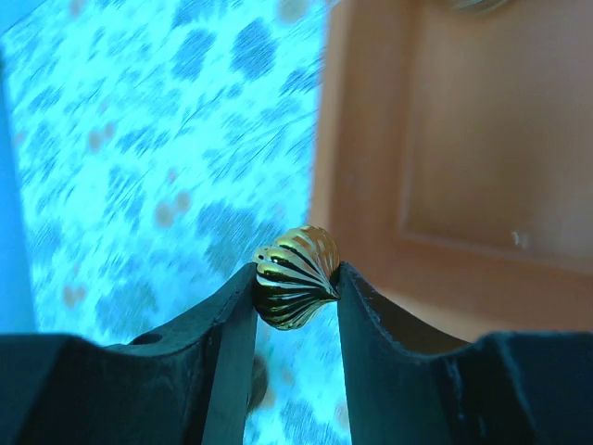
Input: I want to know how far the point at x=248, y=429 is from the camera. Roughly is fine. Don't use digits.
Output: seventeen inches
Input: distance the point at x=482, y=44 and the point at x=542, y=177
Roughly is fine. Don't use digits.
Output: four inches
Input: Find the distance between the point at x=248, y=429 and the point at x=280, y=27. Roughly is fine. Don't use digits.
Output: eighteen inches
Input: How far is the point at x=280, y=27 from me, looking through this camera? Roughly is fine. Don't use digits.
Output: fourteen inches
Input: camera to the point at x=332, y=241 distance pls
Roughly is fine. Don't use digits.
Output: six inches
